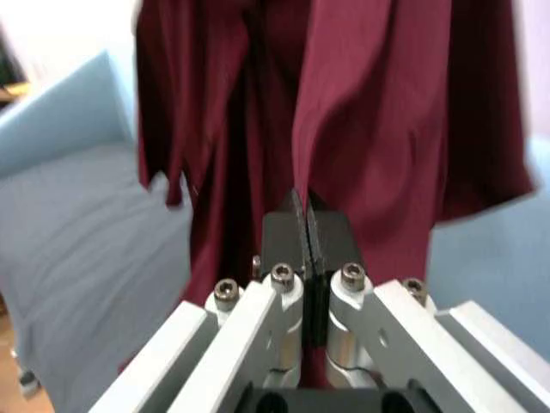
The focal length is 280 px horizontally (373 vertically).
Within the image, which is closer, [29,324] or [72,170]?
[29,324]

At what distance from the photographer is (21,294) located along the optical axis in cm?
61.3

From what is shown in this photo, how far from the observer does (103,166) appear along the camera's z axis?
963 mm

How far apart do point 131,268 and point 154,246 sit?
2.66 inches

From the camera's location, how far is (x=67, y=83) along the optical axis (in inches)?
41.32

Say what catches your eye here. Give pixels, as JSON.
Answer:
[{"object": "shirt", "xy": [361, 129]}]

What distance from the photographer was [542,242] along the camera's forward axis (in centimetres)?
49.4

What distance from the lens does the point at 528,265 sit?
51.6 cm

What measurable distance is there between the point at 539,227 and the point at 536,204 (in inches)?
1.30

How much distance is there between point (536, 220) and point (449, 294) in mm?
197

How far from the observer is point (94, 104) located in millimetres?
1138

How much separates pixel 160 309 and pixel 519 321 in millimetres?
717

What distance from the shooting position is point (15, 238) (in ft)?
2.347

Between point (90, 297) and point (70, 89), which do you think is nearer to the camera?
point (90, 297)

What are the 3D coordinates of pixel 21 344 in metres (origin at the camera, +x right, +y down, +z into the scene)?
(-0.504, 0.203, 0.553)

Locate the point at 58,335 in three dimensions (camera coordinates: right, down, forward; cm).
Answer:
(-42.0, 18.6, 54.0)

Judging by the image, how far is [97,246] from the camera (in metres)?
0.683

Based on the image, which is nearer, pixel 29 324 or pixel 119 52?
pixel 29 324
